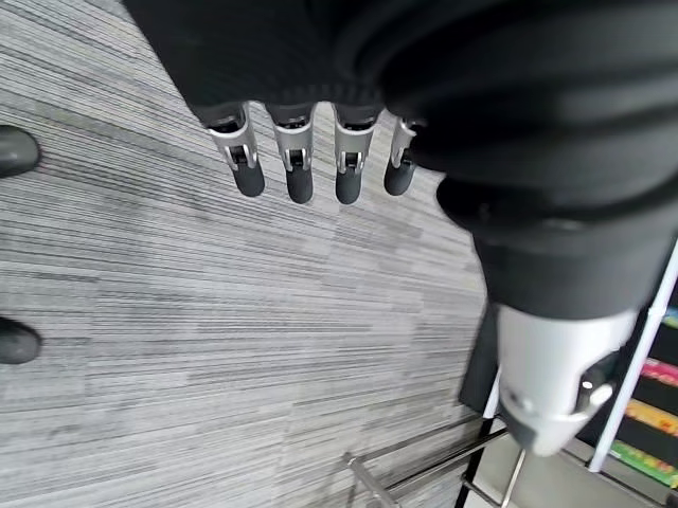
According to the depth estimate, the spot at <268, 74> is 72 mm from the camera.
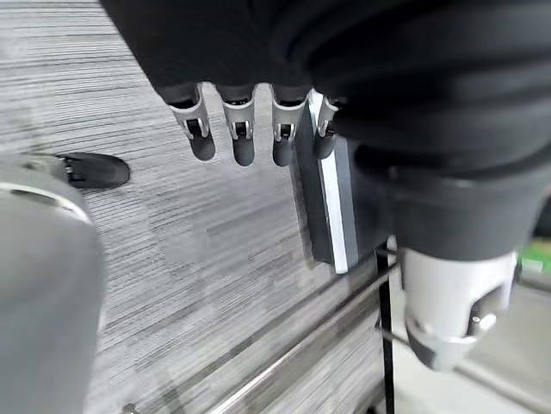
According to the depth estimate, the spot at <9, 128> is 442 mm from the camera.
